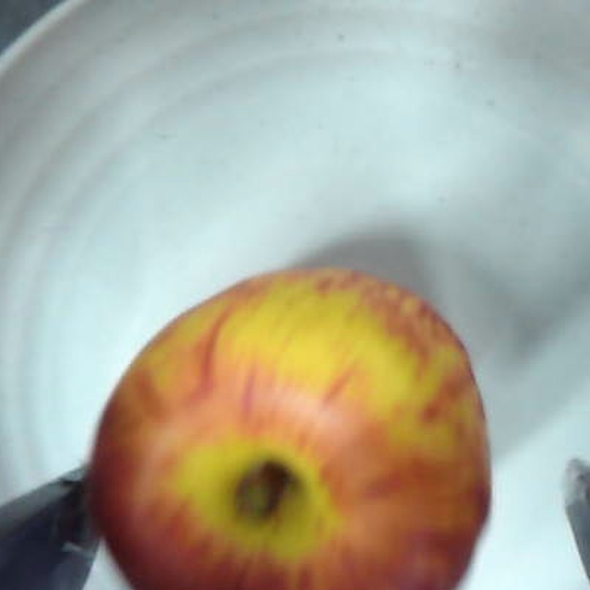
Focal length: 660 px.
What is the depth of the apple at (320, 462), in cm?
10.3
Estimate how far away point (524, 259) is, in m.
0.148
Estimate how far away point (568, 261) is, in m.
0.146
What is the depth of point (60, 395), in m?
0.158
